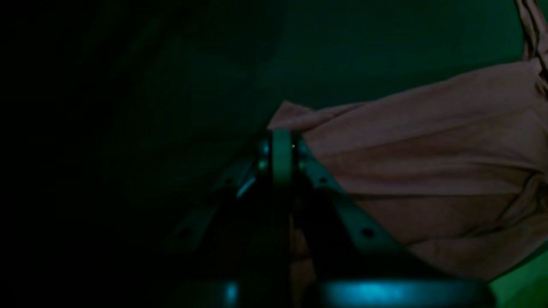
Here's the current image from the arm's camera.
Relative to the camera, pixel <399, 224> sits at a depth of 0.295 m.
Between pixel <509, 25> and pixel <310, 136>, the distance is 0.354 m.
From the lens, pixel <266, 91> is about 0.257 m away.
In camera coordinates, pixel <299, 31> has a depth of 0.265 m.
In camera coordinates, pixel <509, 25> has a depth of 0.333 m.
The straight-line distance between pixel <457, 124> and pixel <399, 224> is 0.162 m.
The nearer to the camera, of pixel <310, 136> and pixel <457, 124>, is pixel <310, 136>.
